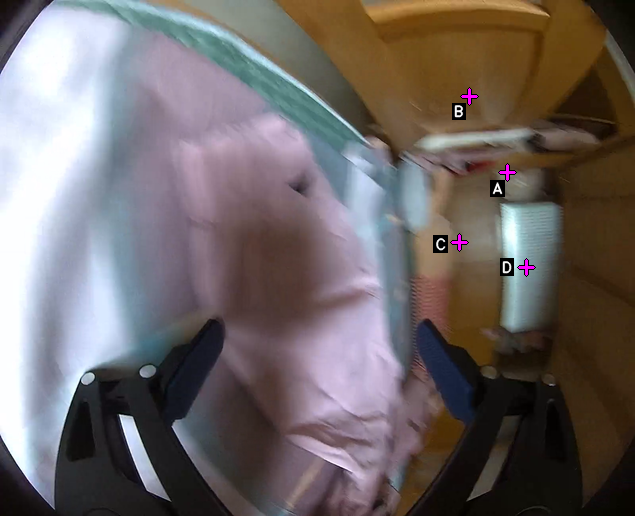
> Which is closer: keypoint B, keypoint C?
keypoint B
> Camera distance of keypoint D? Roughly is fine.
38 inches
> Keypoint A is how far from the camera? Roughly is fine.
34 inches
